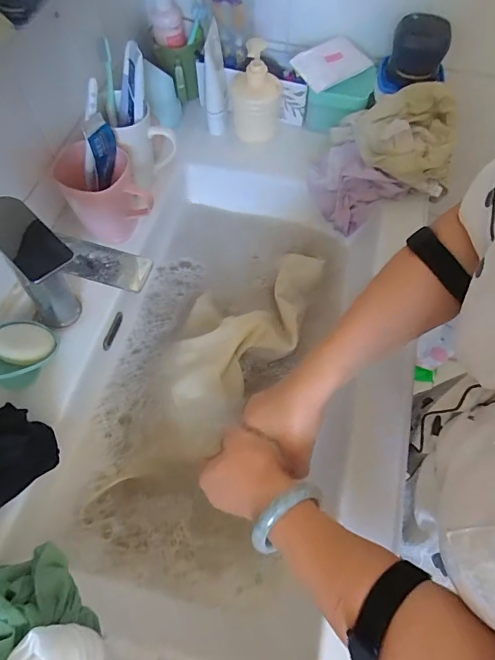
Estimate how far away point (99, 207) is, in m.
0.52
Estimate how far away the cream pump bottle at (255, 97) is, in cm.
64.2
